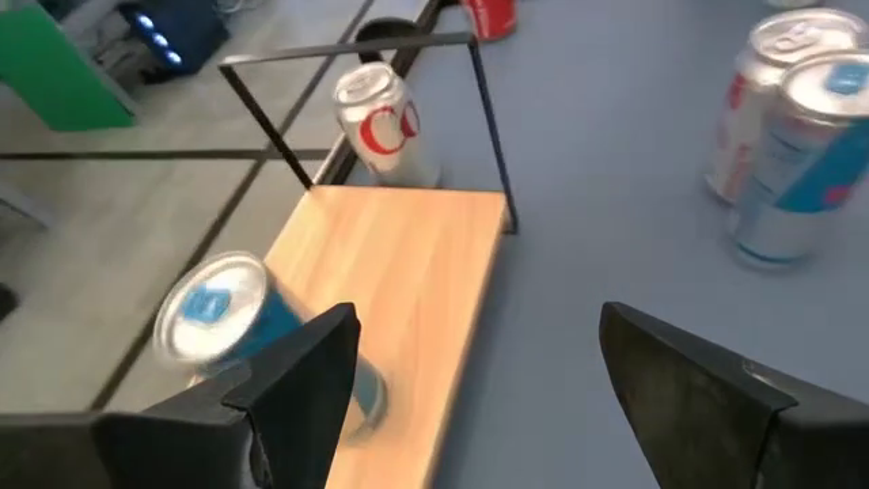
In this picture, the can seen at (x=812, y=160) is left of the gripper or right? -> Looks like right.
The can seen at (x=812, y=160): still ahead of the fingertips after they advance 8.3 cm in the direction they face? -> yes
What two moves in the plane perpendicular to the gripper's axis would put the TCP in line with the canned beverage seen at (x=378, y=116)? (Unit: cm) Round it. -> It's 6 cm left and 4 cm up in the gripper's frame.
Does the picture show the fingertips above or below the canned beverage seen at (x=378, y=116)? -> The fingertips appear below the canned beverage seen at (x=378, y=116) in the picture.
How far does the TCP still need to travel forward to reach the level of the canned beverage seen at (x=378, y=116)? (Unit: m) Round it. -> 0.28 m from the fingertips.
